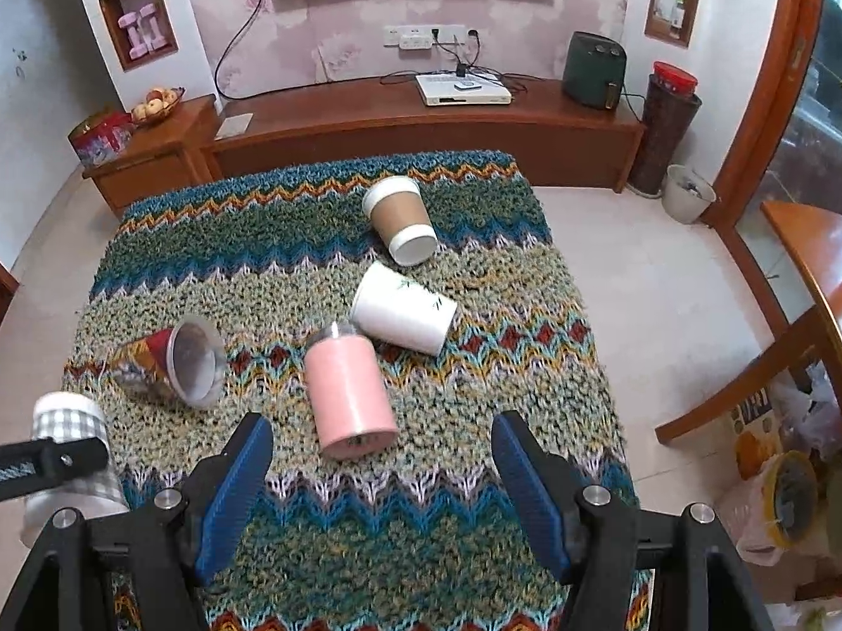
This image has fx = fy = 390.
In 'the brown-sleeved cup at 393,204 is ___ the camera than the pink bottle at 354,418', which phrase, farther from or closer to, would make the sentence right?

Farther from.

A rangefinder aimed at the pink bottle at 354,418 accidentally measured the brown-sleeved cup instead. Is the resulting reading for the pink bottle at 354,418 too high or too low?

Too high.

